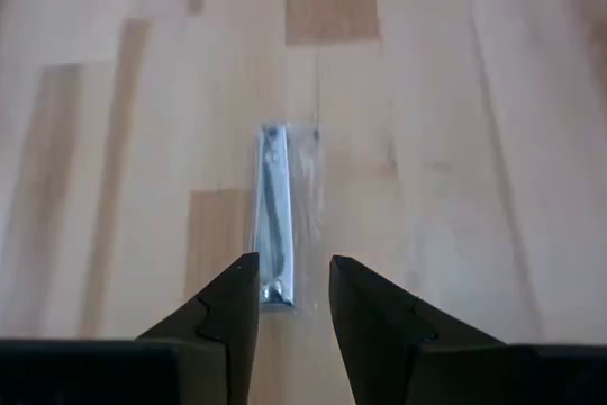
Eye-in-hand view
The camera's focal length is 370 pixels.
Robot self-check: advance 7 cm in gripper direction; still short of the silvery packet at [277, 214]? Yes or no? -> no
